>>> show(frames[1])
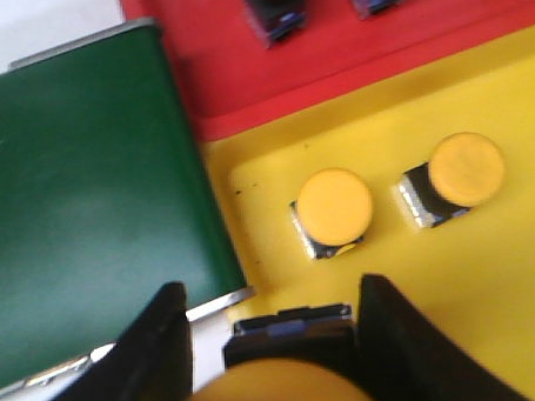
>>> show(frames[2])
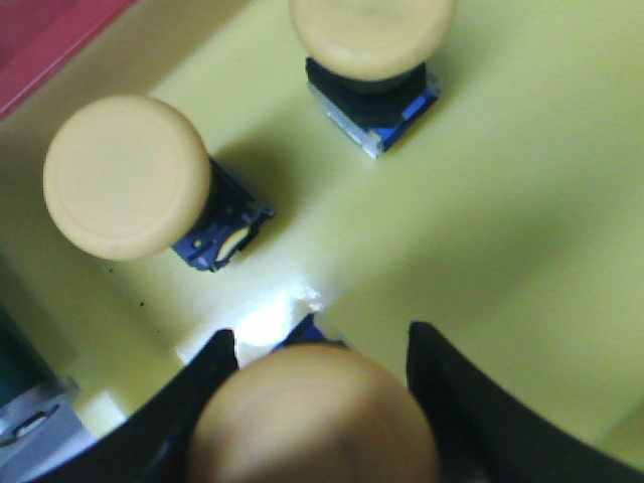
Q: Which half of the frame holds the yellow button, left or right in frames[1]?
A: right
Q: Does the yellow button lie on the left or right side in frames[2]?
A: left
